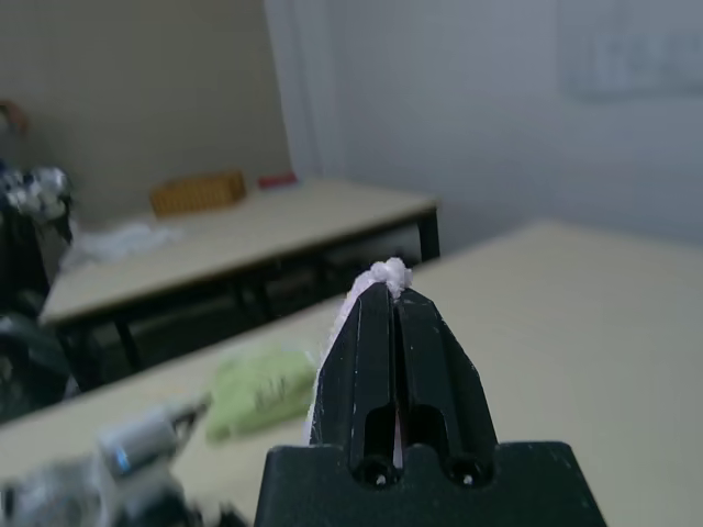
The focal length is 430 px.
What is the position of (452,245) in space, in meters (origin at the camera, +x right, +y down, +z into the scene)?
(0.456, -0.084, 1.881)

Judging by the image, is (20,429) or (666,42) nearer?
(20,429)

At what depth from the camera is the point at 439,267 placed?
0.841 metres

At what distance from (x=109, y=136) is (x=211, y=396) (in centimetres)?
189.5

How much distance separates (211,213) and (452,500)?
1527mm

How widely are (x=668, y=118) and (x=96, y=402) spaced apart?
135.2 centimetres

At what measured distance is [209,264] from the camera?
3.292 feet

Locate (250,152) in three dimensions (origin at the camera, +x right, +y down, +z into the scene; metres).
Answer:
(-0.528, -0.620, 2.369)

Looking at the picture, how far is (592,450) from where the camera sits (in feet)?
1.332

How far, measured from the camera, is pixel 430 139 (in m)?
1.808

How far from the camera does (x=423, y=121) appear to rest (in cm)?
181.4

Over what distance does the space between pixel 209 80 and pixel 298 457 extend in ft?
7.952

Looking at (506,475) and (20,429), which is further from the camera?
(20,429)

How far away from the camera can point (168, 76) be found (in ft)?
6.794

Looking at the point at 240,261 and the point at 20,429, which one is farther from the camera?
the point at 240,261

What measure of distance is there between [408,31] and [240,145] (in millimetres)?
1054

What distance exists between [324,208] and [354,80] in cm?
112.9

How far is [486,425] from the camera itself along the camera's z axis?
7.9cm

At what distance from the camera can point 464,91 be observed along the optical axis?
158.5 centimetres

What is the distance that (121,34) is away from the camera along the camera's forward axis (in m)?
1.935

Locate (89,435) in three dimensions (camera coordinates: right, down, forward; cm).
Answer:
(-31.9, 21.1, 52.9)

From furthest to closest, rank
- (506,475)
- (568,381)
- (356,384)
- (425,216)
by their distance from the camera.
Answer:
(425,216) > (568,381) > (356,384) > (506,475)

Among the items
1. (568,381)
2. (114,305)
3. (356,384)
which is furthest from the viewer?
(114,305)
